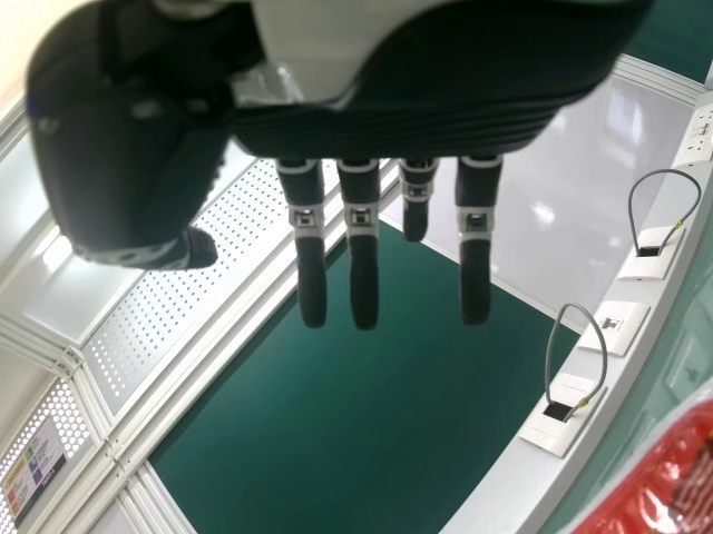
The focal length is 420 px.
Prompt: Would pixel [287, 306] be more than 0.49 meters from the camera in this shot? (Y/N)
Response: Y

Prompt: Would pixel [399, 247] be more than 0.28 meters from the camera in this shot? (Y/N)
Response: Y

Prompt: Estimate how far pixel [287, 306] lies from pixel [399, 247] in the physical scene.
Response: 0.202 meters

